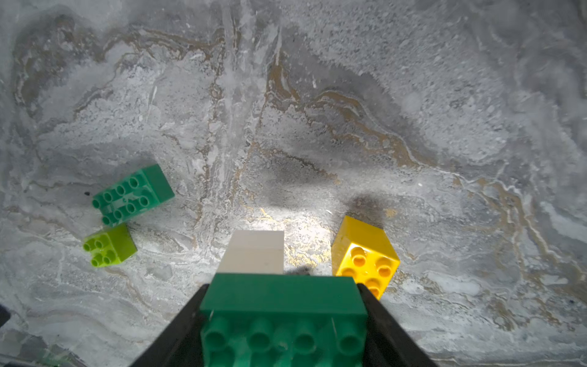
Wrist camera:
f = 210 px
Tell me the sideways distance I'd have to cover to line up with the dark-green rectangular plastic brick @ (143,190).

left by 11.9 cm

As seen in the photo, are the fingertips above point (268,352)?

yes

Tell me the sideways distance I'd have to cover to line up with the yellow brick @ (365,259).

right by 5.1 cm

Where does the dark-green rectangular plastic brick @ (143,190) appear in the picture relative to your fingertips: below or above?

above

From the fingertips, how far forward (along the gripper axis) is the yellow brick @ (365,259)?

3.4 cm

